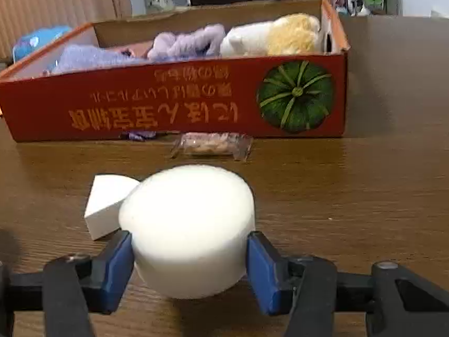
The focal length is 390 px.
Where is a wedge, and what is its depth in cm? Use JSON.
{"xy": [108, 202], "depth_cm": 23.2}
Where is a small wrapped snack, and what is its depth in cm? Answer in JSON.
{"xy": [213, 146], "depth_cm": 29.4}
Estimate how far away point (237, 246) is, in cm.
12.7
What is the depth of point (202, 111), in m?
0.308
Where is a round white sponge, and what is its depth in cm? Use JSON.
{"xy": [186, 226], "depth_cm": 13.0}
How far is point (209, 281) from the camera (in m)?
0.126
